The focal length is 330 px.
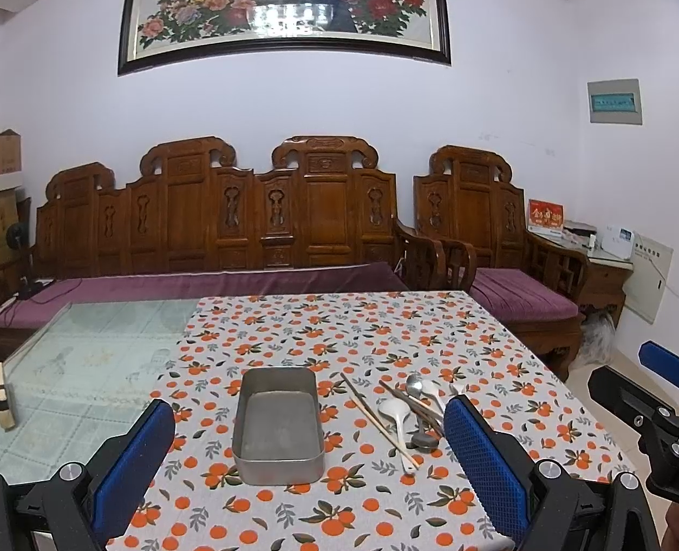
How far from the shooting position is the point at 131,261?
1.509 m

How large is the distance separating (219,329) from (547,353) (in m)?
1.441

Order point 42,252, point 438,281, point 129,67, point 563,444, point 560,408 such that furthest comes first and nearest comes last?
point 42,252 > point 129,67 > point 438,281 > point 560,408 > point 563,444

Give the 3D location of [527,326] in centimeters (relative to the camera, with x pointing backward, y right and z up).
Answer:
(-119.4, 77.3, -18.8)

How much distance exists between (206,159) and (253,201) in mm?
338

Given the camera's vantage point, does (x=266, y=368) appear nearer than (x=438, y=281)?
Yes

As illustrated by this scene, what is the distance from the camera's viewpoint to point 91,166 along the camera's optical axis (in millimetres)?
1414

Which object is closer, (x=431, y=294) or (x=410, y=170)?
(x=431, y=294)

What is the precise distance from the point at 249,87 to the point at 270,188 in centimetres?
56.2

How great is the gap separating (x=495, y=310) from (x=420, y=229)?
2.175 feet

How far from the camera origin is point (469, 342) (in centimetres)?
75.6

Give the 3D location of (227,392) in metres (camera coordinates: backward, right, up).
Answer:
(-0.553, -0.202, -0.212)

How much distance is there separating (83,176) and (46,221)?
38.6 cm

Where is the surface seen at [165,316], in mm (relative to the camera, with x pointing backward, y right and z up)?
(-838, -485, -107)

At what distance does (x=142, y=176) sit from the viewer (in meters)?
1.481

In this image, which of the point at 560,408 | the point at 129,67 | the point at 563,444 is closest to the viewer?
the point at 563,444

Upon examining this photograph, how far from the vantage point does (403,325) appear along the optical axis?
0.832 m

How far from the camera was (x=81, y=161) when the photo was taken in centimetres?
141.5

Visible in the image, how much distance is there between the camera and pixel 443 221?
1.705 m

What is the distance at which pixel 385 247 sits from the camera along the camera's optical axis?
1668 millimetres

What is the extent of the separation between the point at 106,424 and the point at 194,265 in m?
1.208

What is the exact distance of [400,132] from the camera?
1623 millimetres

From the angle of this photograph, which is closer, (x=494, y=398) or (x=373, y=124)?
(x=494, y=398)
